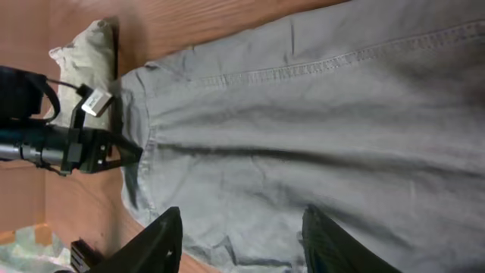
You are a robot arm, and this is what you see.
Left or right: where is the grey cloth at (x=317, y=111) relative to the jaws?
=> Right, as far as I can tell.
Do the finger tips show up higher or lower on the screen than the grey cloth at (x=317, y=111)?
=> The finger tips are lower in the frame.
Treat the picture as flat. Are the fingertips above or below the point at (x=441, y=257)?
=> In the picture, the fingertips are above the point at (x=441, y=257).
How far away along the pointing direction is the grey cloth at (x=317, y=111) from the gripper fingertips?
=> Close to 14.5 centimeters.
